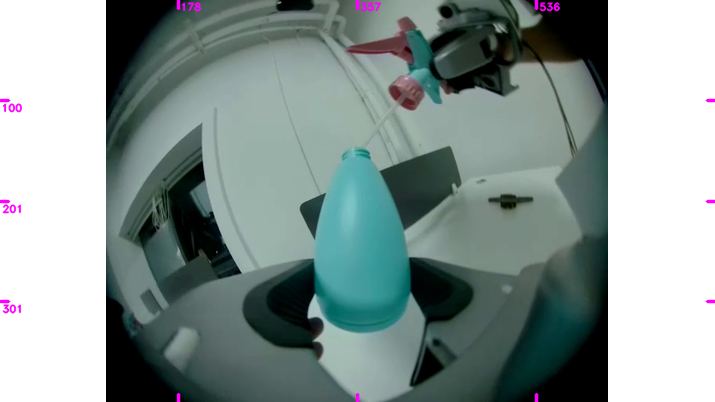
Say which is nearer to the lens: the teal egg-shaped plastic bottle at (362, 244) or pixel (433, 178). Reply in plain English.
Closer: the teal egg-shaped plastic bottle at (362, 244)
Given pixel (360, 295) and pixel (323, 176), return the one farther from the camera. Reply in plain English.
Farther: pixel (323, 176)
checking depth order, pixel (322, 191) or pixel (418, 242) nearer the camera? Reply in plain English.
Pixel (418, 242), it seems.
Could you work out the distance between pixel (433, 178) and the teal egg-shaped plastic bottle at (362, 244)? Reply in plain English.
Best guess: 55.1 cm.
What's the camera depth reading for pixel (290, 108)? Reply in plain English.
51.8 cm or so.
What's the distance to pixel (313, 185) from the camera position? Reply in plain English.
Somewhere near 56.2 cm.
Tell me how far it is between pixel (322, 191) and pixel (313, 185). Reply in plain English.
roughly 5.1 cm
